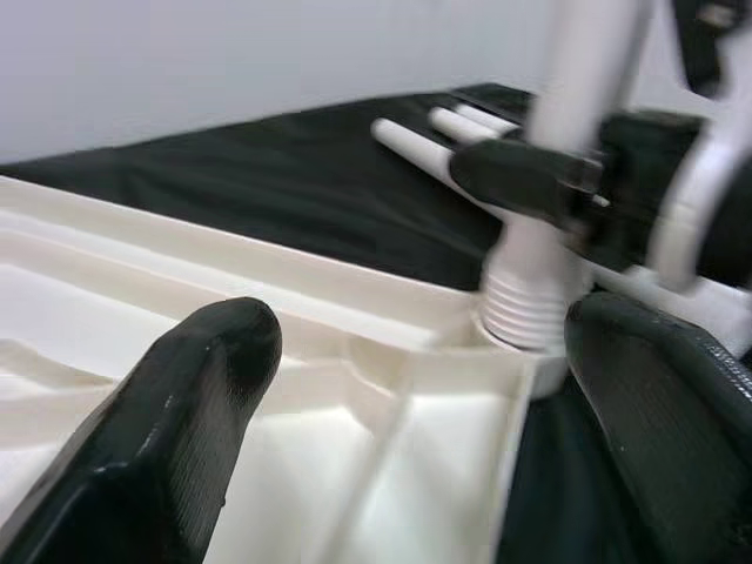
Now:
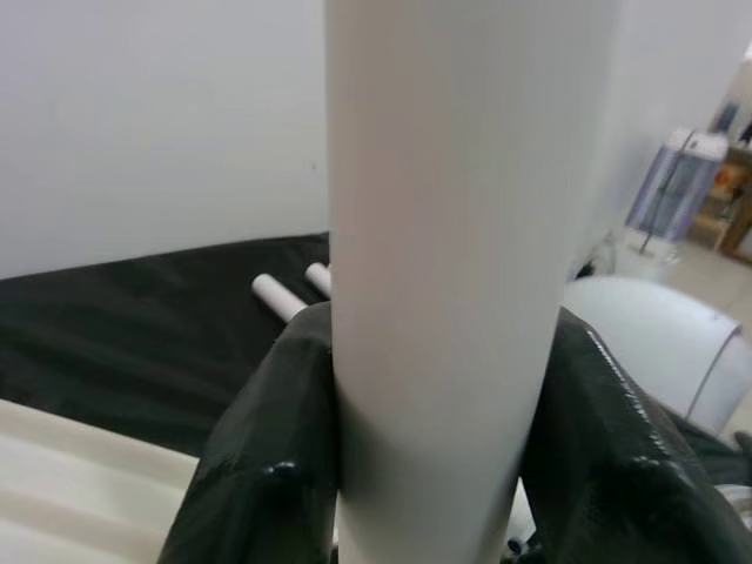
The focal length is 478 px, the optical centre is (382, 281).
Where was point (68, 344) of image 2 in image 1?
[202, 180]
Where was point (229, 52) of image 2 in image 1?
out of view
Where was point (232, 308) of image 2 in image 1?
[355, 154]
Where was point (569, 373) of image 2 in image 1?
on the gripper
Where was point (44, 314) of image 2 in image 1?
[181, 159]
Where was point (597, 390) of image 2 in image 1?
on the gripper
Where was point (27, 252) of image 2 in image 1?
[164, 107]
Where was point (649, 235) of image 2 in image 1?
out of view
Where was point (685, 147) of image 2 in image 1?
out of view
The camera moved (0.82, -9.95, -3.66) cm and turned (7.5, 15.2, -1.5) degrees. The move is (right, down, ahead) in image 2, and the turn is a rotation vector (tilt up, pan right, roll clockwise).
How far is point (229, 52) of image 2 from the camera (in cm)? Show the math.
Match in image 1: out of view, so can't triangulate
Estimated depth ≈ 54.2 cm
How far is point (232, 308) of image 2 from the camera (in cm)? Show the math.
Match in image 1: (355, 154)
Lens distortion: small
Without the rotation = (355, 154) rotated by (-7.5, -15.2, 1.5) degrees = (228, 212)
Shift in y = 212 - 308 = -96 px
Pixels from centre = 212 - 281 = -69 px
Depth = (focal length × move down - pixels from centre × move ahead) / shift = (478 × (-9.95) - (-69) × (-3.66)) / (-96) = (-4756.1 - 252.54) / (-96) = -5008.64 / (-96) = 52.2 cm
